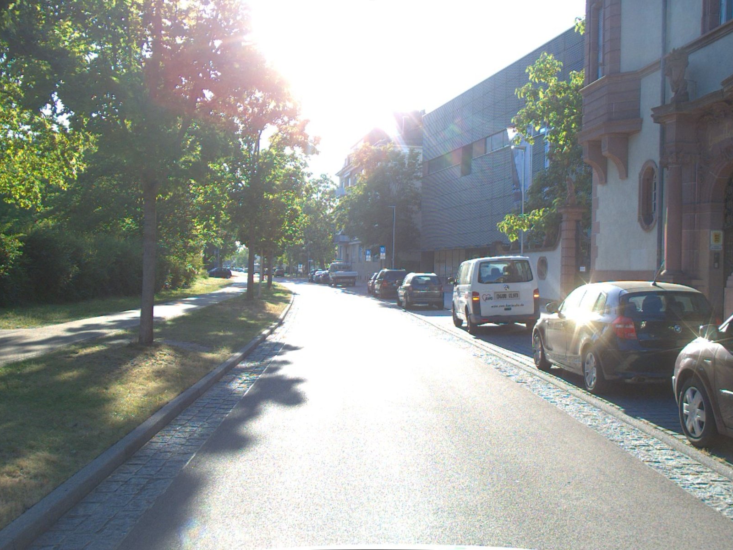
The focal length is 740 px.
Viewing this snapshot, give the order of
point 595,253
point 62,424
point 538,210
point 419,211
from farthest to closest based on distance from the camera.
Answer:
1. point 419,211
2. point 538,210
3. point 595,253
4. point 62,424

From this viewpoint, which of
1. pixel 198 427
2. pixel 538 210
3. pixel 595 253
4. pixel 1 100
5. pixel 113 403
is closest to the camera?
pixel 198 427

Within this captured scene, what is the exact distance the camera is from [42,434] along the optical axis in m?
6.11

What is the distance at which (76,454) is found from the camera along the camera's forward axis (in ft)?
18.8

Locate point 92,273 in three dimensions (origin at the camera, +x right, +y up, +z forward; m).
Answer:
(-8.86, 0.05, 23.95)

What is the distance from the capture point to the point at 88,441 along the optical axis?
6172 millimetres

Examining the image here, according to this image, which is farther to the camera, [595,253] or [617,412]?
[595,253]

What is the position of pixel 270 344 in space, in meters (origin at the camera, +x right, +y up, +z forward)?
(-2.01, -1.38, 15.48)

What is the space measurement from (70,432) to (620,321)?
6.48m

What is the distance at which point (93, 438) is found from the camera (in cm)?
608

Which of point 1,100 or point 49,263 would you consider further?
point 49,263

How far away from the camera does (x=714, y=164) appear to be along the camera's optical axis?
670 inches

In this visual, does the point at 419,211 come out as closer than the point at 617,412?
No

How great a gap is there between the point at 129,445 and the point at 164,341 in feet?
24.7

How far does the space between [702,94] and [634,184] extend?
369 cm

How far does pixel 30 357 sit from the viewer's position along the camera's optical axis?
418 inches

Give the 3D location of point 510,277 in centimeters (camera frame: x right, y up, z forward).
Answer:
(378, -8, 1943)

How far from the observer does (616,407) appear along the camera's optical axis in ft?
28.3

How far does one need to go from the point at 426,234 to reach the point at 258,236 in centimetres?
3972

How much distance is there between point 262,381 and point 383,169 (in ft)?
195

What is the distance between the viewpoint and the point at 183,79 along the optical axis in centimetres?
1057

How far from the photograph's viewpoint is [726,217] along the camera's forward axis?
1719 centimetres

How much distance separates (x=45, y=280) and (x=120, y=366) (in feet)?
43.6
